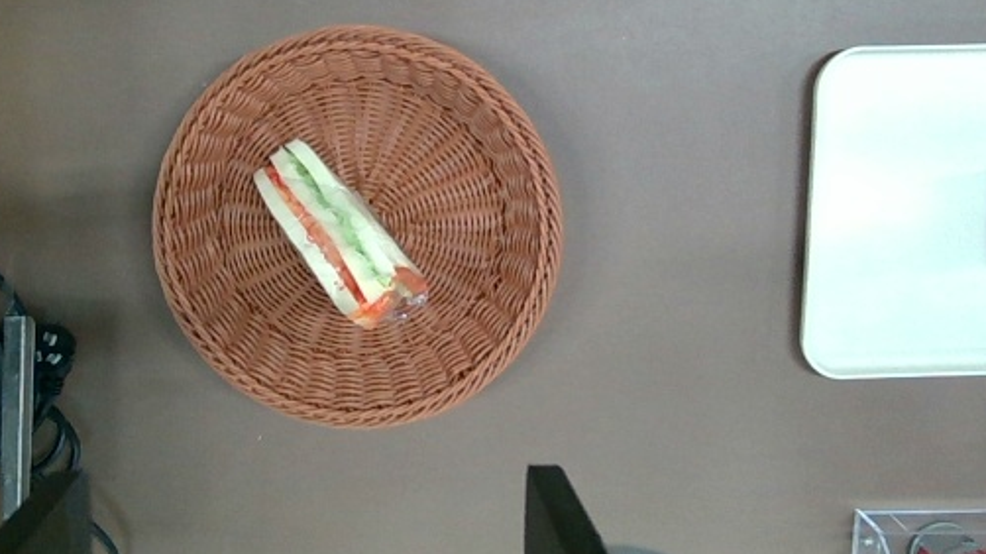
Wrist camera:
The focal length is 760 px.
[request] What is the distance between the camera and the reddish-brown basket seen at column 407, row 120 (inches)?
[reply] About 22.6 inches.
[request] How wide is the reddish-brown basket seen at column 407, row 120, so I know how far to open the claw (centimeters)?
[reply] It measures about 29.0 centimeters.
